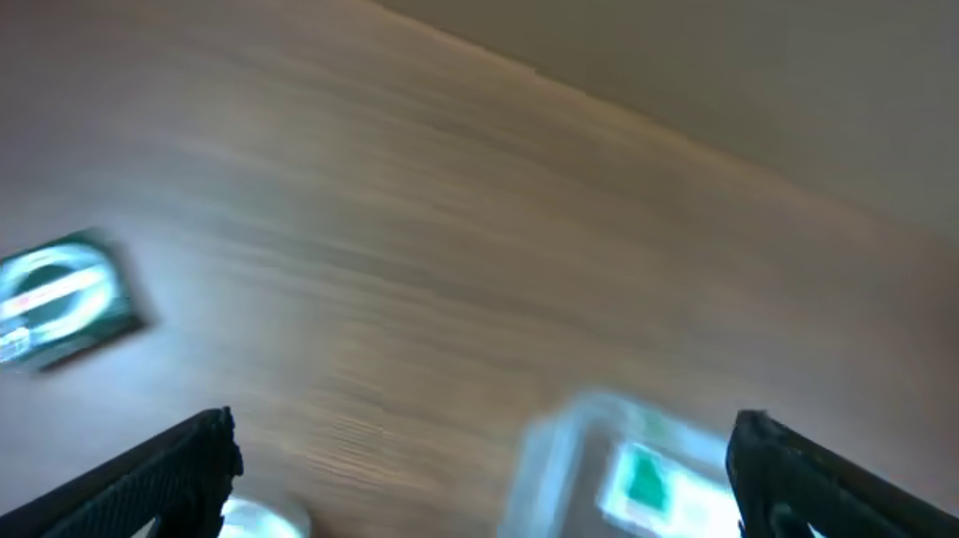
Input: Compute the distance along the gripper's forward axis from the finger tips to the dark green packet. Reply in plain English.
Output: About 18.3 centimetres, forward only.
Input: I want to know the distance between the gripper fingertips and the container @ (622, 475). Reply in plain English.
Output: I estimate 29.8 centimetres.
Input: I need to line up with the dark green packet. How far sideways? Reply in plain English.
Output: For the dark green packet: 25.1 centimetres left.
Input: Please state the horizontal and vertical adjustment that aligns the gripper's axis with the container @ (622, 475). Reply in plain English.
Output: Move 9.4 centimetres right and 21.9 centimetres down.
